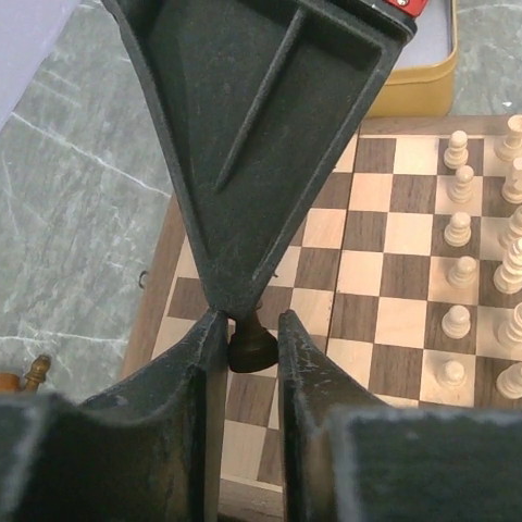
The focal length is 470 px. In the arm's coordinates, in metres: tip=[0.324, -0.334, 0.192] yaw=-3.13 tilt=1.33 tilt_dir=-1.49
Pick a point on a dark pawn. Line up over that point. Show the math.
Dark pawn: pixel (252, 343)
Going straight down, the gripper lands at: (256, 319)
Gap right in the picture: about 0.002 m
Gap up in the picture: about -0.010 m
Picture right, in the arm's axes = (cos(yaw), sin(yaw)) = (cos(-3.13), sin(-3.13)) = (-1.000, -0.012)
Picture up, in the arm's axes = (-sin(yaw), cos(yaw)) = (0.012, -1.000)
Move = gap right * picture right + gap up * picture up = 0.002 * (-1.000, -0.012) + (-0.010) * (0.012, -1.000) = (-0.002, 0.010) m
New position = tip + move = (0.324, -0.334) + (-0.002, 0.010) = (0.322, -0.324) m
Length of the move = sqrt((-0.002)^2 + 0.010^2) = 0.010 m
Lined up already (within 0.02 m)? 0.010 < 0.02, so yes
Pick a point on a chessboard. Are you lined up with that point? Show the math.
Chessboard: pixel (359, 280)
Going straight down, the gripper lands at: (256, 319)
Gap right in the picture: about 0.019 m
Gap up in the picture: about 0.075 m
Picture right, in the arm's axes = (cos(yaw), sin(yaw)) = (cos(-3.13), sin(-3.13)) = (-1.000, -0.012)
Picture up, in the arm's axes = (-sin(yaw), cos(yaw)) = (0.012, -1.000)
Move = gap right * picture right + gap up * picture up = 0.019 * (-1.000, -0.012) + 0.075 * (0.012, -1.000) = (-0.018, -0.075) m
New position = tip + move = (0.324, -0.334) + (-0.018, -0.075) = (0.306, -0.409) m
Length of the move = sqrt((-0.018)^2 + (-0.075)^2) = 0.077 m
Lined up (within 0.02 m)? 0.077 >= 0.02, so no
